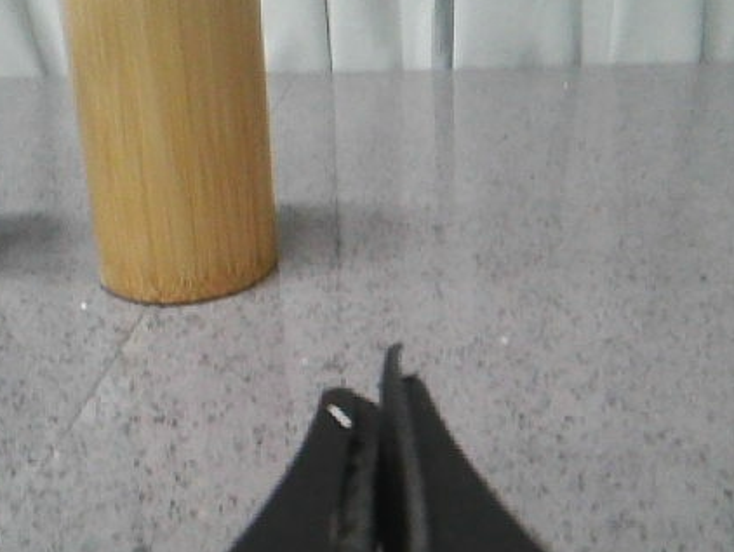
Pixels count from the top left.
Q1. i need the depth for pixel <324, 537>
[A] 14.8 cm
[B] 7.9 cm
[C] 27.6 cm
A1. B

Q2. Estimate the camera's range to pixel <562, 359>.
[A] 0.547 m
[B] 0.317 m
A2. B

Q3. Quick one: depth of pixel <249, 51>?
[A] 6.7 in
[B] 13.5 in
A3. B

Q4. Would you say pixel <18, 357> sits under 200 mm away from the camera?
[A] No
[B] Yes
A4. A

